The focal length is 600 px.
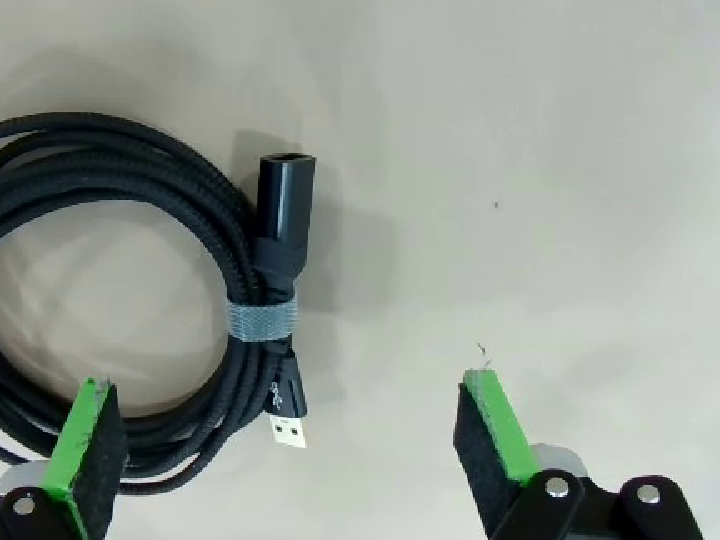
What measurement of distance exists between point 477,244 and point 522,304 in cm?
2.9

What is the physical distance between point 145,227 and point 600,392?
0.571ft

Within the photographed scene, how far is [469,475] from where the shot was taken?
131 mm

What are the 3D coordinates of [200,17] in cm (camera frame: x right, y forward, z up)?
(-4.1, 14.5, 6.6)

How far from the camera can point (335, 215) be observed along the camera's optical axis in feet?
0.572

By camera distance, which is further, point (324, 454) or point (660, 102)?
point (324, 454)

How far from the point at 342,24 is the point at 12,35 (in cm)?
9.3

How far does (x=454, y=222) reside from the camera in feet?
0.587

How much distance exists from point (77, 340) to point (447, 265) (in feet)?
0.404

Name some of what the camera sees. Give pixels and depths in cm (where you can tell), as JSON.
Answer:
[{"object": "USB plug", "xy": [287, 419], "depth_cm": 18.4}, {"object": "coil", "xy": [84, 297], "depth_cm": 17.8}, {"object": "grey tie", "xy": [260, 322]}]

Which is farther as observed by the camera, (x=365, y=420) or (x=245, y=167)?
(x=365, y=420)

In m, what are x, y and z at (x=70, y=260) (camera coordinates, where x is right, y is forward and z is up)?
(-0.089, 0.172, 0.002)

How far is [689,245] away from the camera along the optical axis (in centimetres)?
19.3

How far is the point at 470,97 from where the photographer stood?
0.162m

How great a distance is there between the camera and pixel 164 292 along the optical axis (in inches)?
7.08

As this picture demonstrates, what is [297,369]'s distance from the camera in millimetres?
179

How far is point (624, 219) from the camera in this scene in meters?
0.185
